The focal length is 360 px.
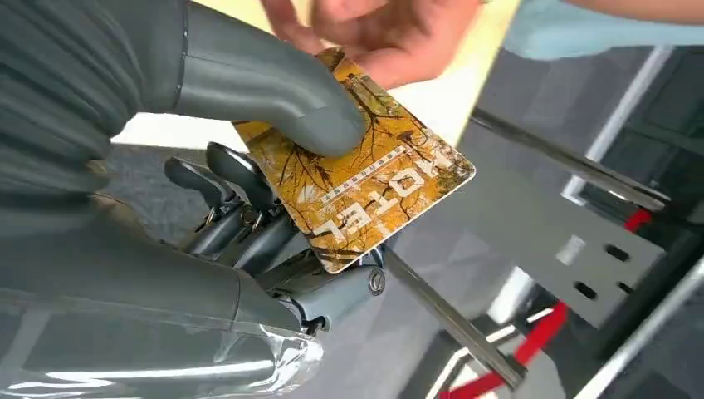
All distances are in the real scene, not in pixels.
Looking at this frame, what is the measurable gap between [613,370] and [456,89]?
61.1 cm

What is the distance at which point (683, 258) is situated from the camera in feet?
2.13

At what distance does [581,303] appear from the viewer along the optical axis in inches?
29.51

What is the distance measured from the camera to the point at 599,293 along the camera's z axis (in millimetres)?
731

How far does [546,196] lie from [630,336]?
13.39 inches

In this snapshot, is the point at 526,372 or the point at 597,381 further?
the point at 526,372

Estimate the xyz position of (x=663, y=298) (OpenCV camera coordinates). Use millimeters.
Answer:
(571, 176, 652)

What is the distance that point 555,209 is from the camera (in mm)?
847

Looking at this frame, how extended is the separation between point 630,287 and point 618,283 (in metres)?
0.02

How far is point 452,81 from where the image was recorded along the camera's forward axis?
0.46m

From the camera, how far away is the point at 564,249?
806 millimetres

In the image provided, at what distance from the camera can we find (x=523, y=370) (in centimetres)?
106.7

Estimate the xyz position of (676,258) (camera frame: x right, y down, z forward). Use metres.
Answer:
(0.597, 0.103, 0.656)

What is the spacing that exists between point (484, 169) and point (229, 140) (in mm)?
860

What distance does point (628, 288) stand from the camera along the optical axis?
2.284 feet
